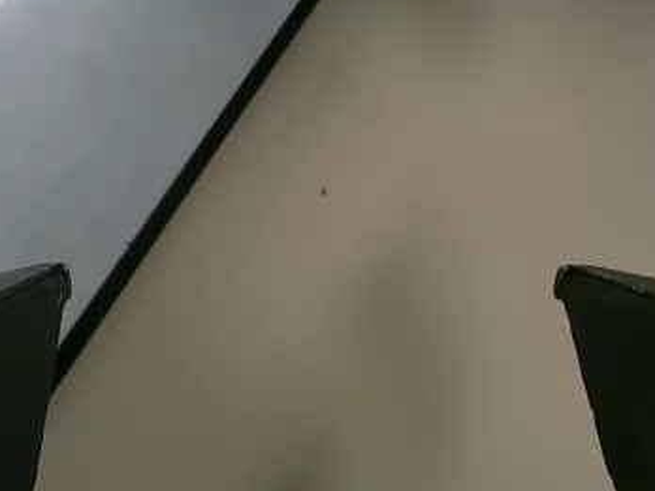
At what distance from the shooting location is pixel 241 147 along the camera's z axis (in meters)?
0.19

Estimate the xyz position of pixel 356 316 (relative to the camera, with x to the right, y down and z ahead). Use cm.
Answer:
(0.6, 1.7, 17.8)

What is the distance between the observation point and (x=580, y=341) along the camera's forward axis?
0.11 m

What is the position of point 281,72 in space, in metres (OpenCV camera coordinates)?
(-0.013, -0.047, 0.199)

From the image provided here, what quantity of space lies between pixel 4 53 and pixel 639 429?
0.14 m

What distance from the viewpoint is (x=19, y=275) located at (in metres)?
0.10

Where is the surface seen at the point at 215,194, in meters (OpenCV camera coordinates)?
(-0.028, -0.013, 0.184)

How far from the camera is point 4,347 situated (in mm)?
76

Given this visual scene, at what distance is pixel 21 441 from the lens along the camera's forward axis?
81 millimetres

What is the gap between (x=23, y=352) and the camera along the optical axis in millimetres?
84

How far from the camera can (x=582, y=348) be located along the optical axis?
106mm

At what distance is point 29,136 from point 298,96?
0.239 feet

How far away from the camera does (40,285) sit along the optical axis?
9.2 cm

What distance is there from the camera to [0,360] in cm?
7.5
